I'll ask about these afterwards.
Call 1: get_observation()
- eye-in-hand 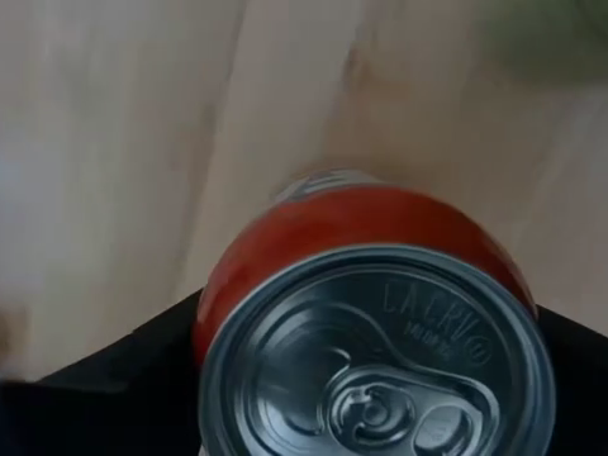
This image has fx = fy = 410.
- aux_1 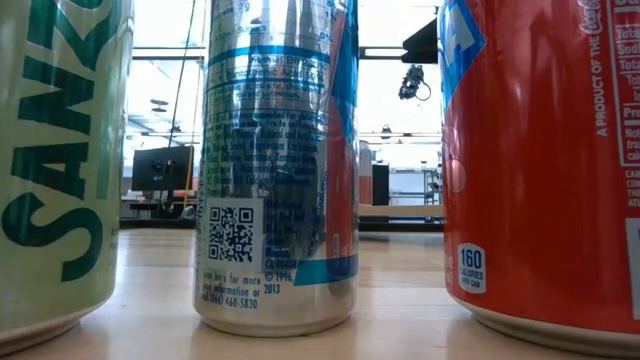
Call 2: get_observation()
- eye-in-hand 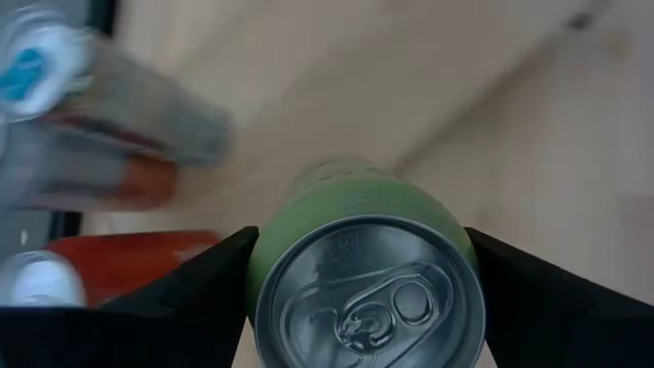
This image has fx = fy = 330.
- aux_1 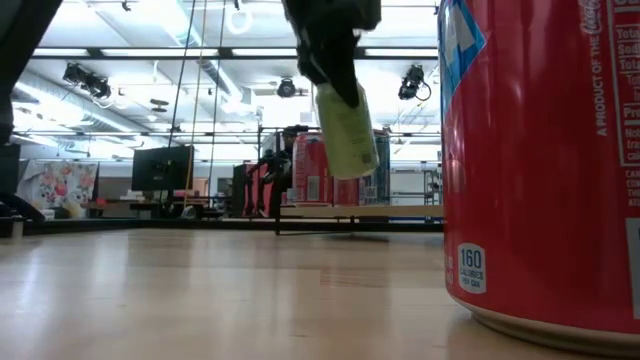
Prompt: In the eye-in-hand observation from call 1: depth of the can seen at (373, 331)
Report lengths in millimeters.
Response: 58 mm.

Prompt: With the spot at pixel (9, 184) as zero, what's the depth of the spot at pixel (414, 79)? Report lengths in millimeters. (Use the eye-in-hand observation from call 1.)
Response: -63 mm.

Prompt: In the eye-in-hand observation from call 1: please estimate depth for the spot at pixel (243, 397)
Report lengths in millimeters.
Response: 61 mm.

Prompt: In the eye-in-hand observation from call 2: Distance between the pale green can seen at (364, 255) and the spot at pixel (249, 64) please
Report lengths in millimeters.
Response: 230 mm.

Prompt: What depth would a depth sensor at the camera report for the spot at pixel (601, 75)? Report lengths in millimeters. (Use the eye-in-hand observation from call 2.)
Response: 242 mm.

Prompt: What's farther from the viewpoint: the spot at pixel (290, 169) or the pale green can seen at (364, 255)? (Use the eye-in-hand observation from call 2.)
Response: The spot at pixel (290, 169).

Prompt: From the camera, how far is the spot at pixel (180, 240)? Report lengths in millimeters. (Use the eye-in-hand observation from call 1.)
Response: 209 mm.

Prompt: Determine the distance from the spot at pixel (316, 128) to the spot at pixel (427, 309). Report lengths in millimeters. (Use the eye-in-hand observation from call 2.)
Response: 187 mm.

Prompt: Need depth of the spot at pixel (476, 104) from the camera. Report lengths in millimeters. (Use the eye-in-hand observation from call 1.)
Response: 157 mm.

